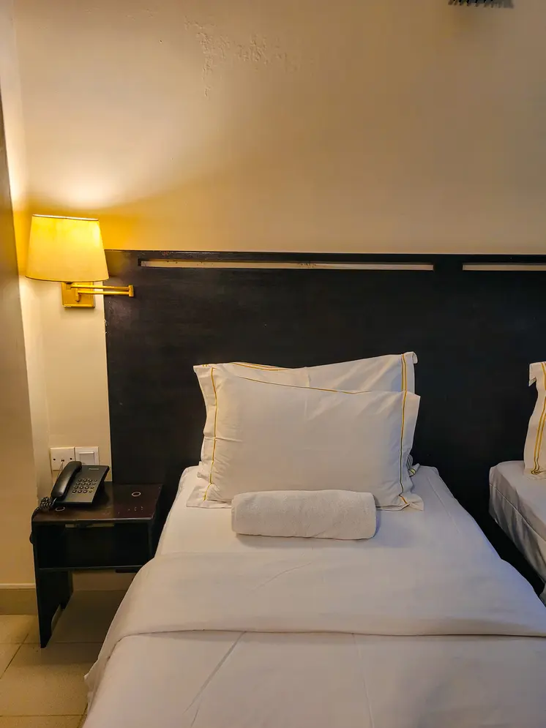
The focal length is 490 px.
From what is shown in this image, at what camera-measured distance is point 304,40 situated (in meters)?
1.73

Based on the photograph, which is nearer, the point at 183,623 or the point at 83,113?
the point at 183,623

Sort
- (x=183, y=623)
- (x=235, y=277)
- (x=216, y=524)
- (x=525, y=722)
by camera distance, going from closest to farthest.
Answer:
(x=525, y=722), (x=183, y=623), (x=216, y=524), (x=235, y=277)

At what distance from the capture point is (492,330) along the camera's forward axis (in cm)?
193

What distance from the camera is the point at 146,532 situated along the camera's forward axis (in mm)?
1804

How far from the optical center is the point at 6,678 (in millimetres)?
1655

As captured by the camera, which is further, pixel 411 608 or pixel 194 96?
pixel 194 96

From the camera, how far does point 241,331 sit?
1.89 m

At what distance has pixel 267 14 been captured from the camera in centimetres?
171

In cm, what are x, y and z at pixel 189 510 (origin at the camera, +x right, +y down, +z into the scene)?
(-28, 48, 161)

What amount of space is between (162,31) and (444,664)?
2058 mm

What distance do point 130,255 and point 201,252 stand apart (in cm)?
26

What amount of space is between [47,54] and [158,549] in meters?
1.71

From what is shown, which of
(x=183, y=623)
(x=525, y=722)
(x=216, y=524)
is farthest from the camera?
(x=216, y=524)

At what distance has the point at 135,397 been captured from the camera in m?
1.92

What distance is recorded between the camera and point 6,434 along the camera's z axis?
182 centimetres

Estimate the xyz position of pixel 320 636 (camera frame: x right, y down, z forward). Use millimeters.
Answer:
(105, 605, 1082)

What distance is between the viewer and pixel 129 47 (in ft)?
5.62

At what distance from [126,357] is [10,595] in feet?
3.51

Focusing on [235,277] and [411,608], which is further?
[235,277]

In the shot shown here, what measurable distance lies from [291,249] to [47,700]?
5.76ft

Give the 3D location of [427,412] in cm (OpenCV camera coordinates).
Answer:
(62, 20, 197)

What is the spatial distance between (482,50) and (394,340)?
1095mm
